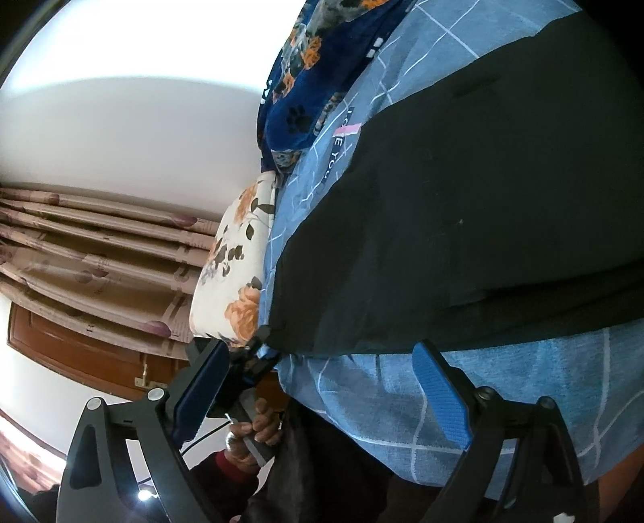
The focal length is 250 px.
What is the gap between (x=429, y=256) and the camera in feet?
0.50

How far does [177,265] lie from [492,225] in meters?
1.22

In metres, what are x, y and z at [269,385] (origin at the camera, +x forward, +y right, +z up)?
(1.131, -0.252, -0.564)

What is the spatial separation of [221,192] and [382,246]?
3.377 ft

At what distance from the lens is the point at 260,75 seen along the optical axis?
52.2 cm

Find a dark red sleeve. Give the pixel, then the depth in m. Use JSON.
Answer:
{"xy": [228, 468], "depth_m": 0.282}

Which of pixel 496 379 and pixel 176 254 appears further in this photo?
pixel 176 254

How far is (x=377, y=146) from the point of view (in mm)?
220

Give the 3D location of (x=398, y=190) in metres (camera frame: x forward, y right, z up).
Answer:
(0.190, 0.065, 0.069)

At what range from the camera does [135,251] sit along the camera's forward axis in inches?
37.68

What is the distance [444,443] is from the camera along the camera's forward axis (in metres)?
0.11

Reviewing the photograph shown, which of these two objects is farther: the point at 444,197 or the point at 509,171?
the point at 444,197

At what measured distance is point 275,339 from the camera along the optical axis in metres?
0.39

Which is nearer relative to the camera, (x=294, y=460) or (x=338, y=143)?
(x=294, y=460)

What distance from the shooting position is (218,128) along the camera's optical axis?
0.70 meters

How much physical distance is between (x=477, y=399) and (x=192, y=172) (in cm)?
113.3

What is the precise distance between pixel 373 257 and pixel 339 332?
3.11 inches

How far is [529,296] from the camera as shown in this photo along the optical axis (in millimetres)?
83
